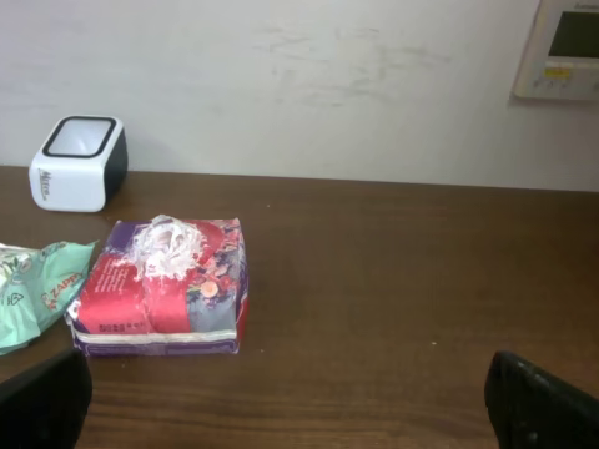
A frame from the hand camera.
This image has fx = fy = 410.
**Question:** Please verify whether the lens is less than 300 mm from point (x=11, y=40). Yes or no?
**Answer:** no

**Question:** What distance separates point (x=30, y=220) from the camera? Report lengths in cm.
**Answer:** 46.5 cm

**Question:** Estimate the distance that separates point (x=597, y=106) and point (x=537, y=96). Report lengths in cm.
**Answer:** 9.7 cm

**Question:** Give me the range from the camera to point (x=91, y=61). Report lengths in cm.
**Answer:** 53.6 cm

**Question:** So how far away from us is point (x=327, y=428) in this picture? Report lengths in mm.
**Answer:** 268 mm

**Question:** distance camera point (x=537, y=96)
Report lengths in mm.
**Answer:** 571 mm

